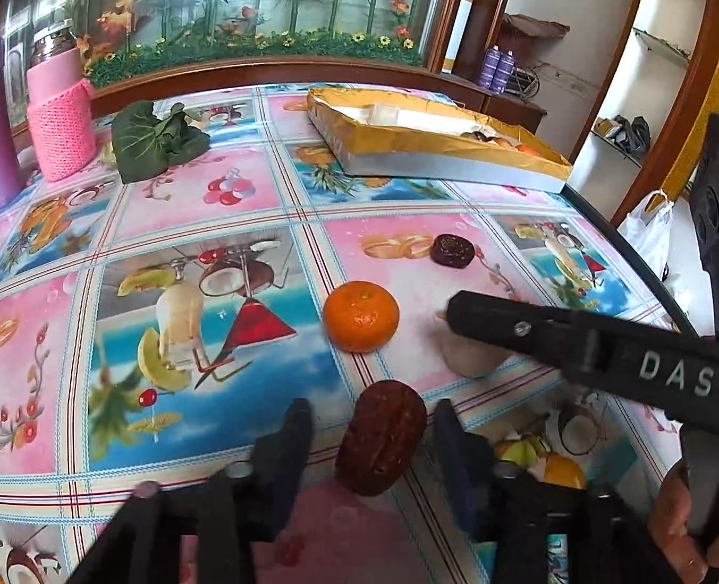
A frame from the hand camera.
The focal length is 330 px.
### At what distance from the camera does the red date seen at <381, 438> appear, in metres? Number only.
0.101

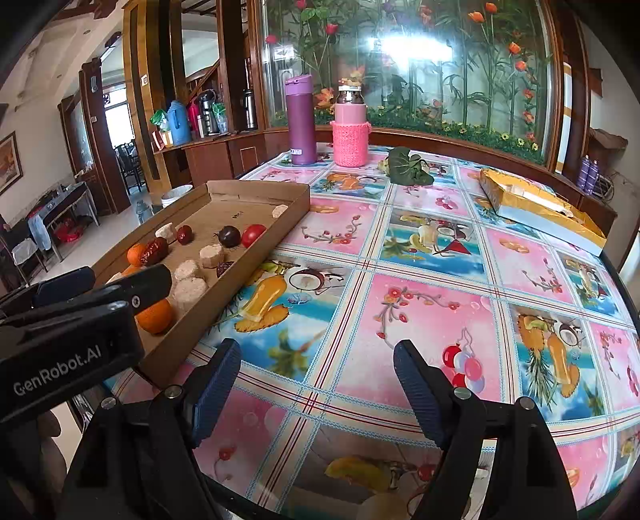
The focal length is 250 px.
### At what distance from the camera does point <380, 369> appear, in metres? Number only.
0.158

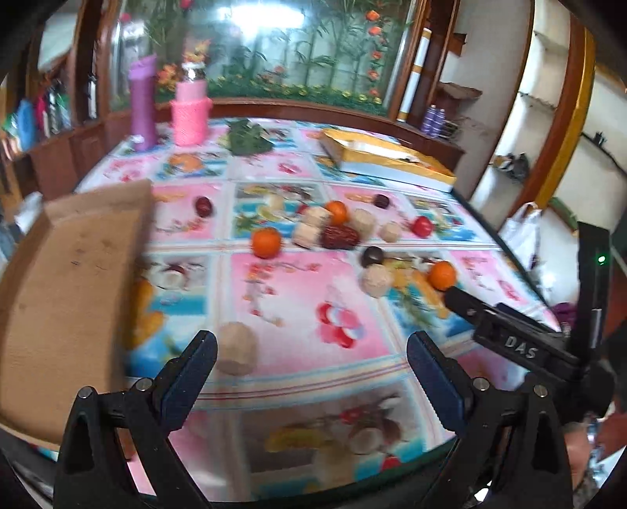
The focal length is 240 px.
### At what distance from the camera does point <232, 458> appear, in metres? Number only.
0.106

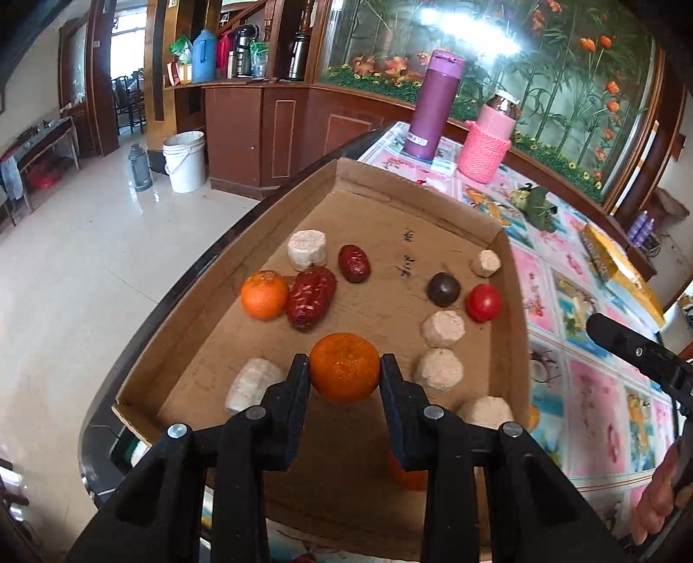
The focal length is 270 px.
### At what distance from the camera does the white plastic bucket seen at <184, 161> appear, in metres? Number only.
1.322

